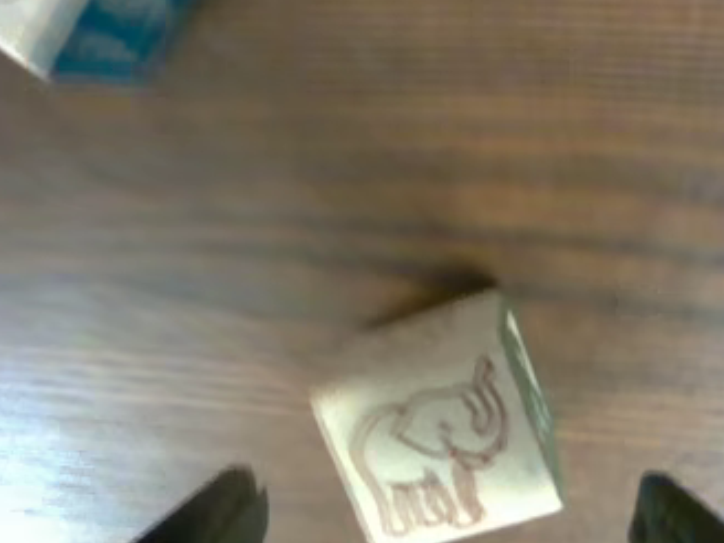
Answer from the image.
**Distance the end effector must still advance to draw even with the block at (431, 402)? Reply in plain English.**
0.6 inches or so.

